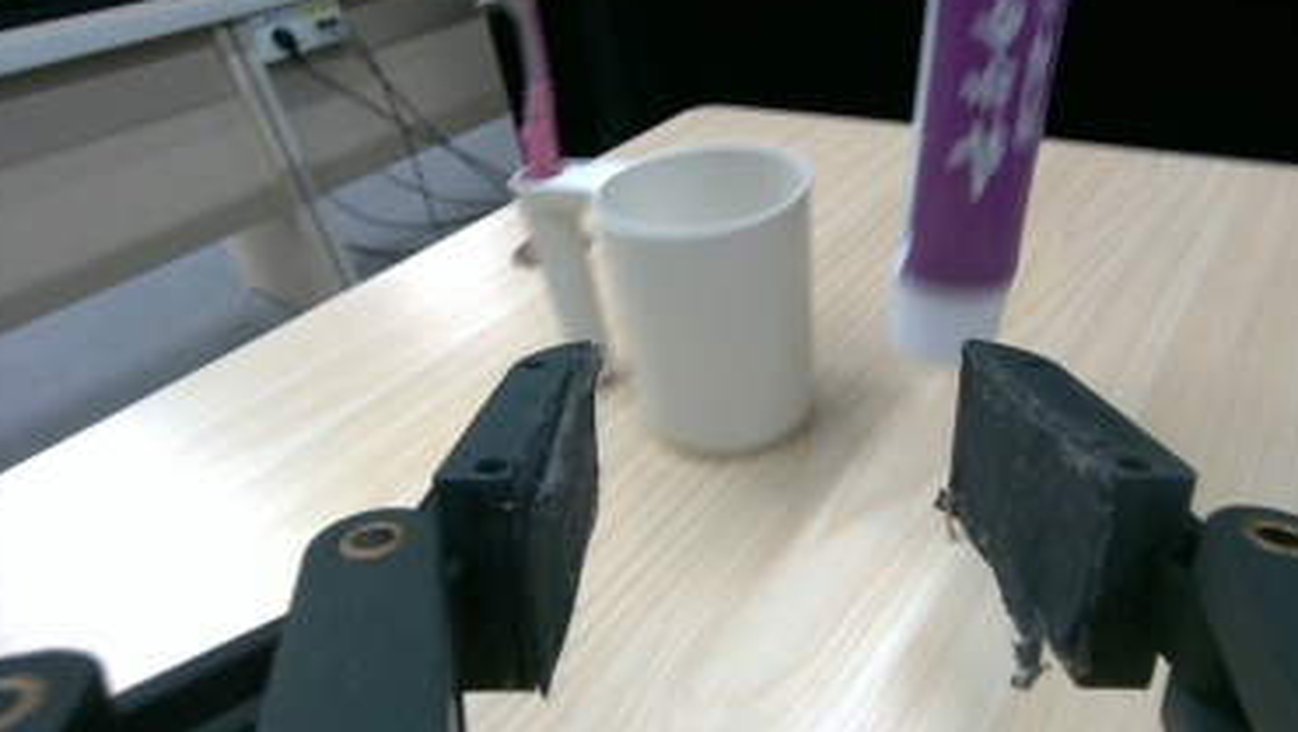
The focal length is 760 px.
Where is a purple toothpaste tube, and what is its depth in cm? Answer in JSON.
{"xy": [988, 117], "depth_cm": 15.7}
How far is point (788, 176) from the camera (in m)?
0.271
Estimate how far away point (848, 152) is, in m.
0.526
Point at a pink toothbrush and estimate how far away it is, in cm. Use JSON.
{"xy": [540, 127], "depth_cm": 27.8}
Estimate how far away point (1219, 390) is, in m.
0.290
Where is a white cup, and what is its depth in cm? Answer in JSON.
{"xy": [708, 295], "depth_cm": 24.4}
